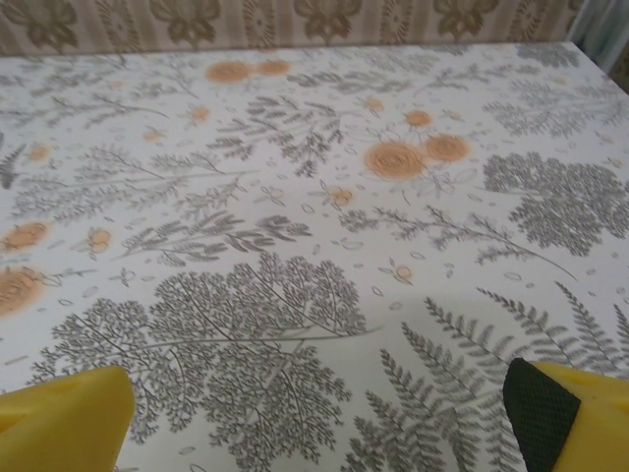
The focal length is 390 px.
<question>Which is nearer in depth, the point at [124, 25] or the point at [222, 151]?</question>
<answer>The point at [222, 151].</answer>
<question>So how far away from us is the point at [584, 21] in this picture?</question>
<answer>40.0cm.</answer>
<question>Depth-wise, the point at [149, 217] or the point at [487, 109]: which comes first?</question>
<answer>The point at [149, 217].</answer>
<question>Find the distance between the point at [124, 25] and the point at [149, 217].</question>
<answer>26.5cm.</answer>
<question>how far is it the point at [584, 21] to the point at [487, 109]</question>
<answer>21.1cm.</answer>
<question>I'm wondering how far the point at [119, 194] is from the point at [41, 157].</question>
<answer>7.6cm.</answer>
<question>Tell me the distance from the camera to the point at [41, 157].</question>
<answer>26.9cm.</answer>
